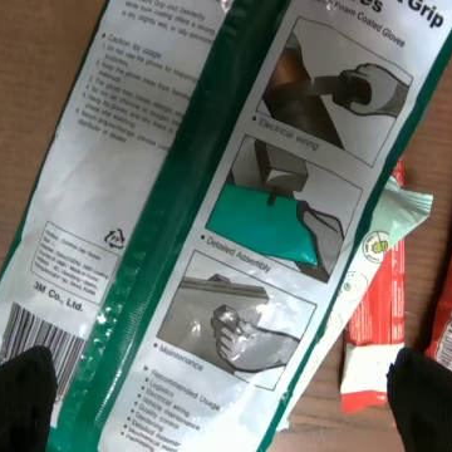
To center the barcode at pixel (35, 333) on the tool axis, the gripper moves 7 centimetres to the left and 4 centimetres down.
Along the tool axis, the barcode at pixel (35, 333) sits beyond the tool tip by 6 centimetres.
